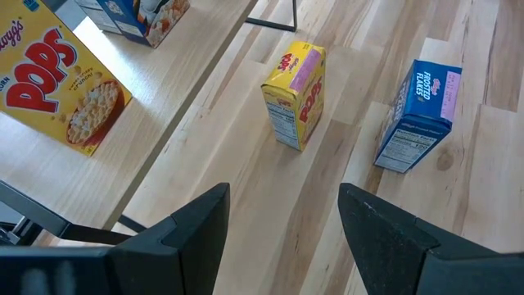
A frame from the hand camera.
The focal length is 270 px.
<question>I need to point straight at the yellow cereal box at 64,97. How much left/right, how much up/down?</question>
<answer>left by 6.4 in, up by 1.0 in</answer>
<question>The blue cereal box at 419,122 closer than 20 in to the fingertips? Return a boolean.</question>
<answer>true</answer>
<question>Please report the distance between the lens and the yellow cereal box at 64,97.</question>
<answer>7.9 in</answer>
